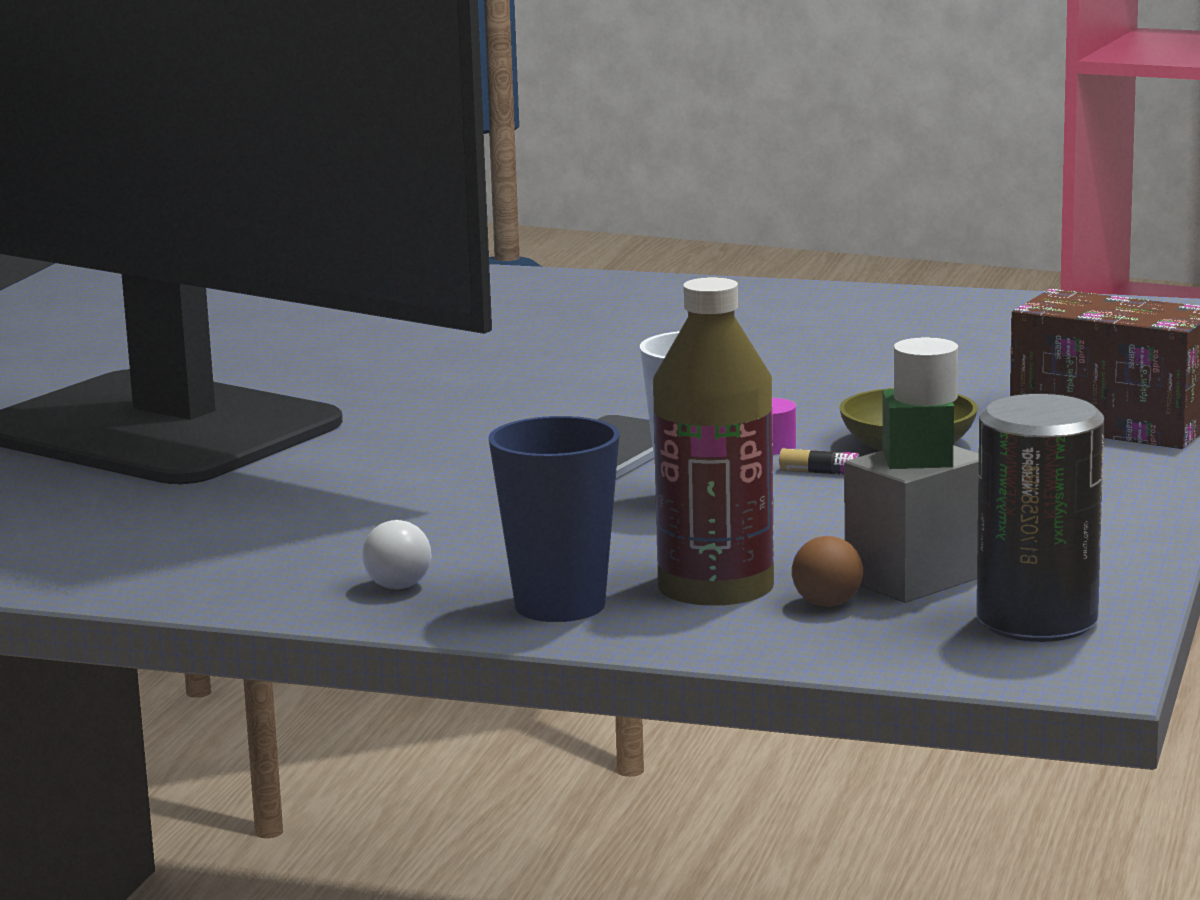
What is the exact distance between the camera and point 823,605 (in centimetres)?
150.4

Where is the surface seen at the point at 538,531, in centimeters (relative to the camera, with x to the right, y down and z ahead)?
(-3.4, 4.5, 148.2)

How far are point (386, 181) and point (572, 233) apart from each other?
3416 mm

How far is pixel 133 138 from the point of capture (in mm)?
1800

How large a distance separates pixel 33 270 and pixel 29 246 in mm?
426

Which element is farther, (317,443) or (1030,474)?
(317,443)

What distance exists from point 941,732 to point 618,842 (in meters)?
1.27

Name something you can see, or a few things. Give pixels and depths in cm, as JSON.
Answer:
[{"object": "can", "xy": [1039, 516], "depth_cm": 142.9}]

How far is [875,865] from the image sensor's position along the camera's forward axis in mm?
2573

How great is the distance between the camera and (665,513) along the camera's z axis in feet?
4.99

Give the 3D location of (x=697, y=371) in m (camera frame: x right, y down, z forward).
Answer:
(0.054, -0.043, 1.486)

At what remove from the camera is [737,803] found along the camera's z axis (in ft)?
8.90

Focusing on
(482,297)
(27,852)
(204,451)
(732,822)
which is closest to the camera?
(482,297)

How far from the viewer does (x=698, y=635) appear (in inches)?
58.21

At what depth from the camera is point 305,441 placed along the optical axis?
6.019ft

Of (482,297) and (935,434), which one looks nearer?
(935,434)

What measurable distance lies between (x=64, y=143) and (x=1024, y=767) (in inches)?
52.79

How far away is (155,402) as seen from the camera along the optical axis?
1.87 meters
